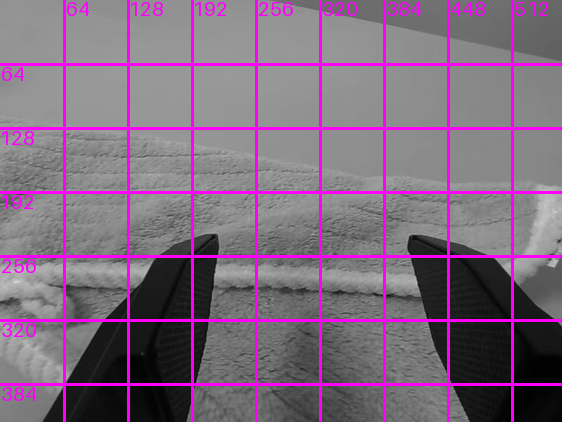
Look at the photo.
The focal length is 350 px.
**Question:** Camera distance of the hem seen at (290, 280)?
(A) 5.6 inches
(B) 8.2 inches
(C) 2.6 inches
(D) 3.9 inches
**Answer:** A

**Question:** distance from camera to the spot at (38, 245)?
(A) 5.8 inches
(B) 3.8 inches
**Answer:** A

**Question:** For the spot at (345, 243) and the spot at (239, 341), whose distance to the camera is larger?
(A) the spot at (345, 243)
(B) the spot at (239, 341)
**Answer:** A

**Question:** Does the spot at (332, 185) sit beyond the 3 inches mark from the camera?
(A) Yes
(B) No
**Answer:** A

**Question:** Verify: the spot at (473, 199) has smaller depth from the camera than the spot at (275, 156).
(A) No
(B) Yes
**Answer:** B

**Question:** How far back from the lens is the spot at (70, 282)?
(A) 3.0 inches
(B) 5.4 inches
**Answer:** B

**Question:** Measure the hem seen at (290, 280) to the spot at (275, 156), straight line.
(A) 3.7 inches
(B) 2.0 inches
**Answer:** A

